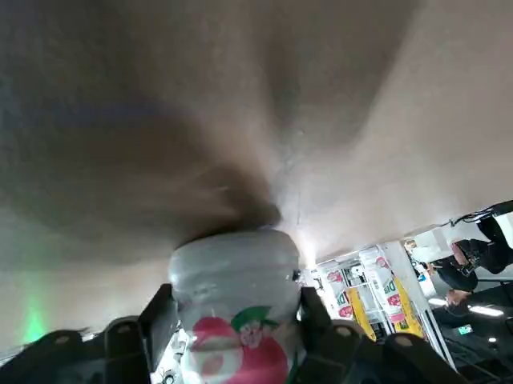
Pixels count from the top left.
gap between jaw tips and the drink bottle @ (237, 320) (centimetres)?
4.7
